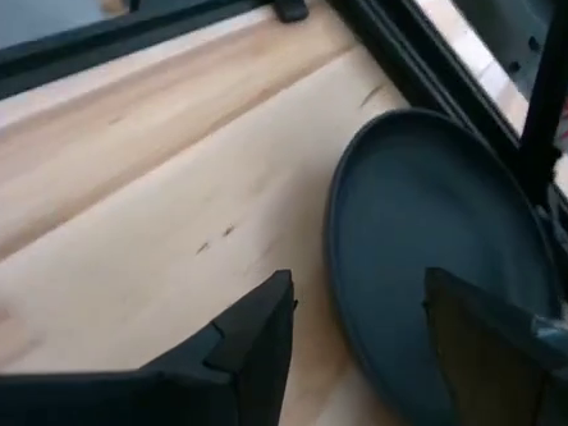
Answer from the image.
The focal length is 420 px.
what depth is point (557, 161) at 0.273 meters
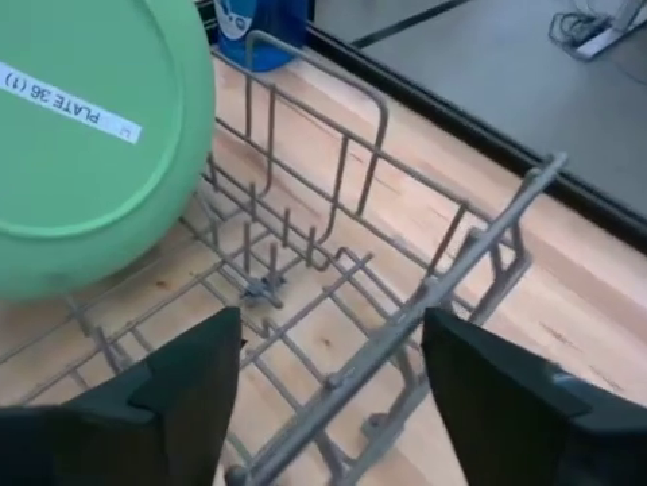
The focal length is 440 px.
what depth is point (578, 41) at 2.247 meters
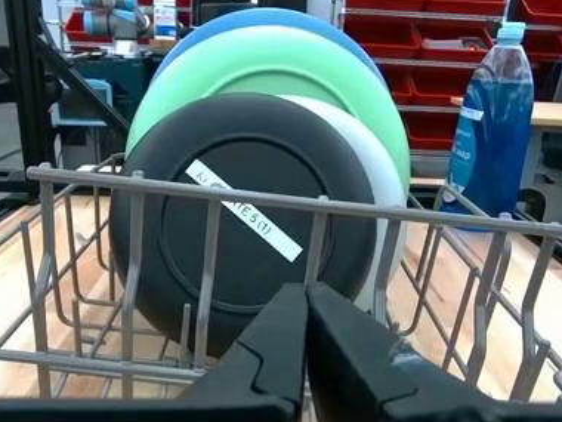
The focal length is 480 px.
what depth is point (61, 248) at 0.547 meters
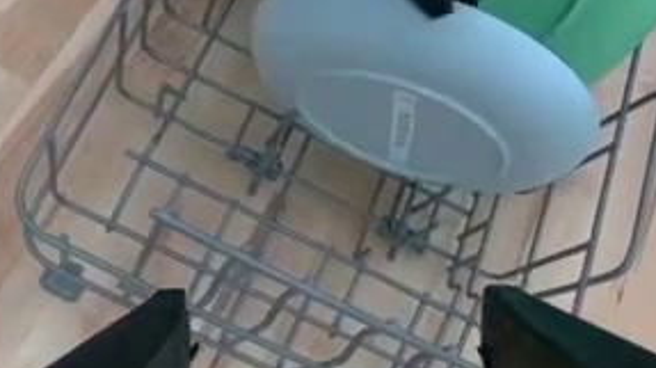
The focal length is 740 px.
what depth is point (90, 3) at 0.516 meters
